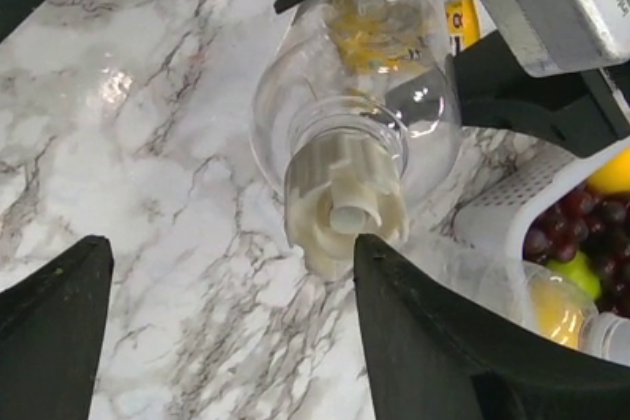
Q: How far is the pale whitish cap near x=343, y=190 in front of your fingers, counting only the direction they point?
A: 1.3 cm
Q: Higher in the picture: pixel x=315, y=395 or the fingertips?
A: The fingertips
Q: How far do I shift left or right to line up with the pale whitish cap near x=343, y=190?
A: Right by 2.8 cm
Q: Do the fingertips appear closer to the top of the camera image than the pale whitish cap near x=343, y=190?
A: No
